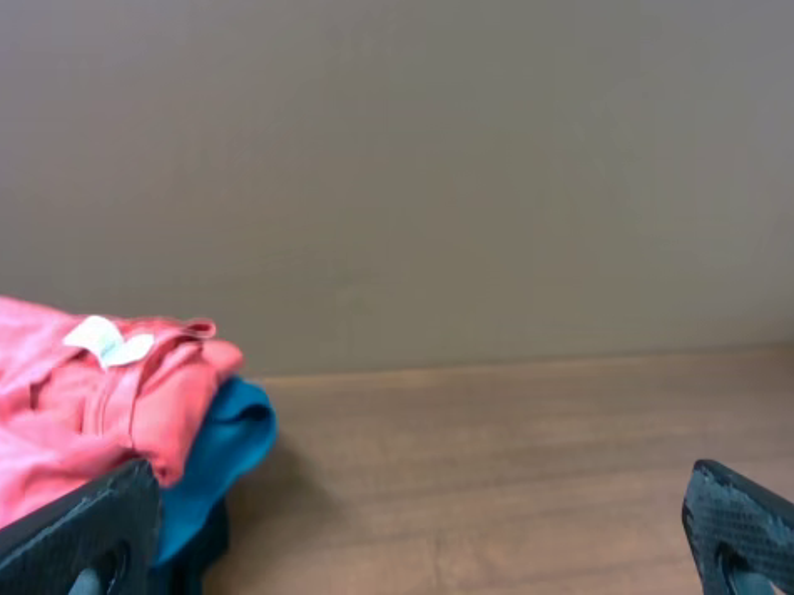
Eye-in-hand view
Give me the range from the camera to the blue garment located at 238,433. Measure in inches. Format: JSON
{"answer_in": 14.5}
If we only count the gripper's forward direction, how far is the red cloth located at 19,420 from the fingertips in inches? Format: JSON
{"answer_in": 6.5}
Does reaching the blue garment located at 238,433 mean moving the hand left or right? Format: JSON
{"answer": "left"}
